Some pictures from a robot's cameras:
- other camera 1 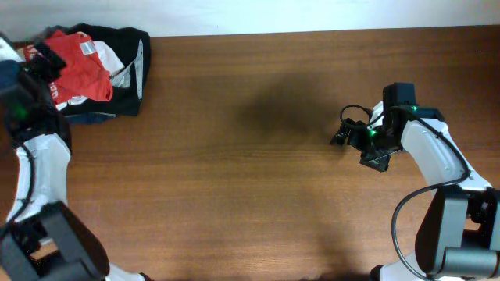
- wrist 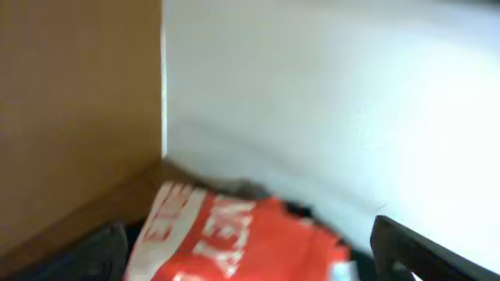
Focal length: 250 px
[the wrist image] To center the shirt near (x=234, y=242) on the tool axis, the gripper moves 1 inch to the left and 6 inches down.
